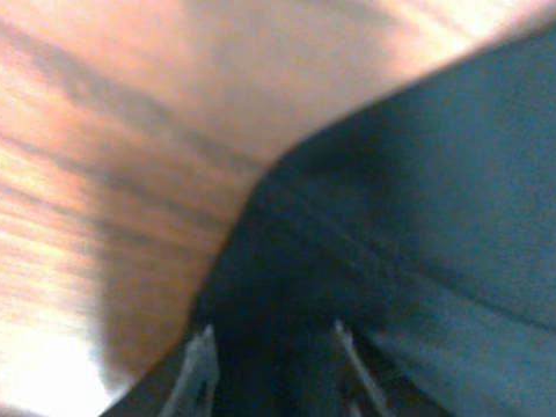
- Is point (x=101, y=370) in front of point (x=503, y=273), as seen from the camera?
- yes
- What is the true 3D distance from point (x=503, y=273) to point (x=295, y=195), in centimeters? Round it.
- 8 centimeters
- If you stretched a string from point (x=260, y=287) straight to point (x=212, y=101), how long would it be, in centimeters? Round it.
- 6 centimeters
